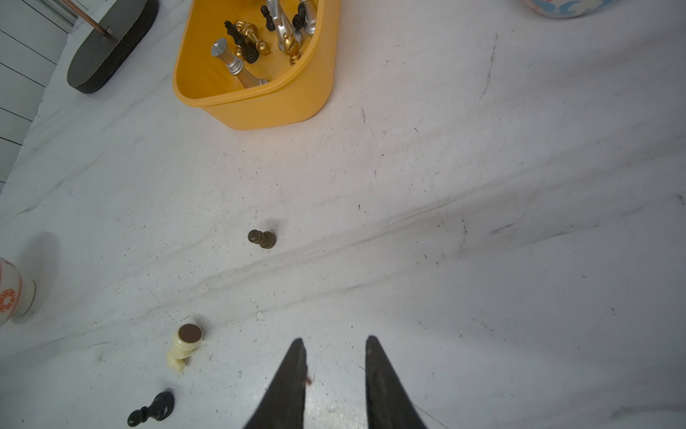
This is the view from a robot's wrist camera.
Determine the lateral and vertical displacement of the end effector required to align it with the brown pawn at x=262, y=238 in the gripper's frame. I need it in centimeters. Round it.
Left: 7 cm, down: 3 cm.
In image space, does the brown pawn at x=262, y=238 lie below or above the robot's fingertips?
Above.
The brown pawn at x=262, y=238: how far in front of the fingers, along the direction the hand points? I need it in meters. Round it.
0.12 m.
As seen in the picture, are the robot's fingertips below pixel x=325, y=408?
No.
